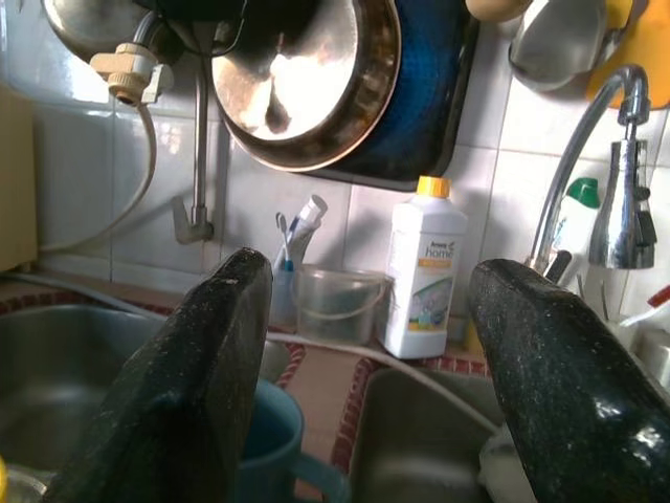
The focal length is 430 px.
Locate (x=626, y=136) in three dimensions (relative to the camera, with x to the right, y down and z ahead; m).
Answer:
(0.263, -0.097, 0.375)

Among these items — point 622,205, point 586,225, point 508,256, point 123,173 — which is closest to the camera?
point 622,205

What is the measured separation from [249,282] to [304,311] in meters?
0.456

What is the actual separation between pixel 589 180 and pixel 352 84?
12.40 inches

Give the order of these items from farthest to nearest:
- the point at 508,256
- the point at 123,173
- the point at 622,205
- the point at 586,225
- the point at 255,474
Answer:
the point at 123,173 > the point at 508,256 > the point at 586,225 > the point at 622,205 > the point at 255,474

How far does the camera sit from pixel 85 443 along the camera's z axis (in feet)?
0.174

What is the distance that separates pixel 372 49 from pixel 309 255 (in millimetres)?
293

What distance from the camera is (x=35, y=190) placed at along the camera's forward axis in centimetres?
66.5

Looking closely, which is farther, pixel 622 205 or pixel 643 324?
pixel 643 324

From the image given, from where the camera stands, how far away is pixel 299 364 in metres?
0.489

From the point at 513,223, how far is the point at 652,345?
0.222m

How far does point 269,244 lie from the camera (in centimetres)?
64.1

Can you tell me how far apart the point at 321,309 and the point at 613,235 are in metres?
0.317

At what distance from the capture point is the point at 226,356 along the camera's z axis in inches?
2.53

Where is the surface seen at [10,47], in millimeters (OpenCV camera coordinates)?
(-517, -314, 667)

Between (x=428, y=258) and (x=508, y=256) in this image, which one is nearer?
(x=428, y=258)

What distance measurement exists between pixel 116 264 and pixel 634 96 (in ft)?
2.366

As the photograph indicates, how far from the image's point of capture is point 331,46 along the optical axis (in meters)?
0.492

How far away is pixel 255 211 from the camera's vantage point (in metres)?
0.636

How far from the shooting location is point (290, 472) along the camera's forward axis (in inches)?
7.90

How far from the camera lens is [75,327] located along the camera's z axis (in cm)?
60.3

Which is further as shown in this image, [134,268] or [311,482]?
[134,268]

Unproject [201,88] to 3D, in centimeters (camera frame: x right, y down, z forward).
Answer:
(-18.9, -22.1, 59.0)
